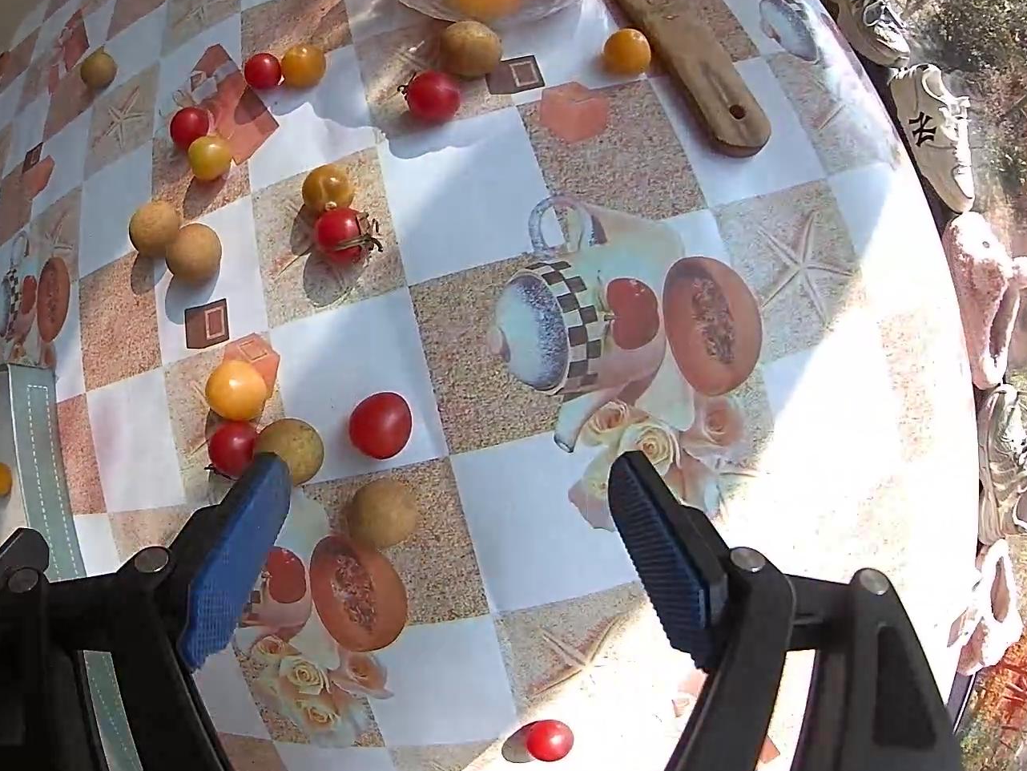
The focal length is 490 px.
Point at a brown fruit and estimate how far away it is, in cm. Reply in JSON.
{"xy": [380, 512], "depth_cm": 16.0}
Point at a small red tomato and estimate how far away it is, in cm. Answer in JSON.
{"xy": [548, 740], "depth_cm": 14.1}
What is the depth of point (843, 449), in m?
0.15
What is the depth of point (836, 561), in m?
0.14
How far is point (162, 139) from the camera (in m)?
0.23
